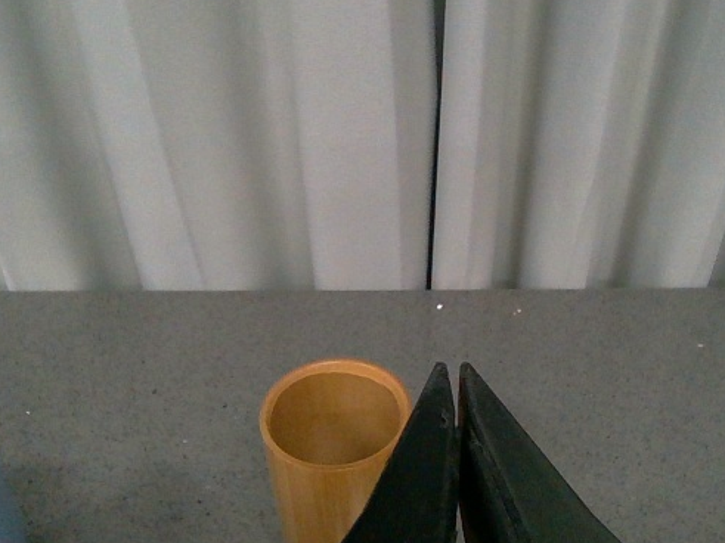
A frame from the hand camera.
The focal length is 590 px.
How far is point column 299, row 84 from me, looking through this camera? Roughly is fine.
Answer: ~53cm.
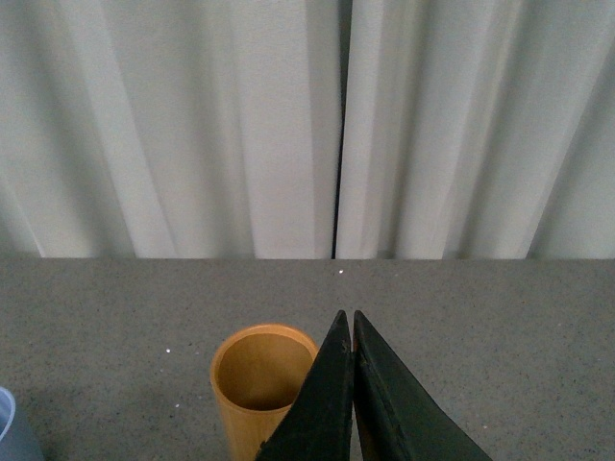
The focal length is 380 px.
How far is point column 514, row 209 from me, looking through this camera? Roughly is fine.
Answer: ~58cm.
